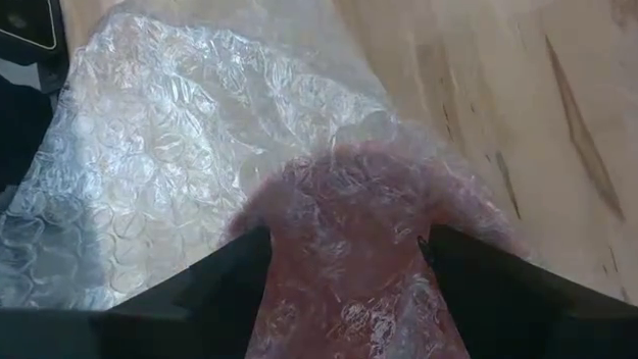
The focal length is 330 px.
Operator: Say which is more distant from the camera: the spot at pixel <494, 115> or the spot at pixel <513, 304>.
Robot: spot at pixel <494, 115>
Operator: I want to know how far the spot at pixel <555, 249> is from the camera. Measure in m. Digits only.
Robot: 0.166
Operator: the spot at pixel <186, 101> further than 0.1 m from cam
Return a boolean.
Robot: true
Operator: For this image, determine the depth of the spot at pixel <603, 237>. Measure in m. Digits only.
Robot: 0.162
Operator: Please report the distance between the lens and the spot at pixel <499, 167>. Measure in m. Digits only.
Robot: 0.173
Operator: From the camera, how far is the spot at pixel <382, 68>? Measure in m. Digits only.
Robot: 0.186
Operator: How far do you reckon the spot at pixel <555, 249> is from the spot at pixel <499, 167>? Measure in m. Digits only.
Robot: 0.049
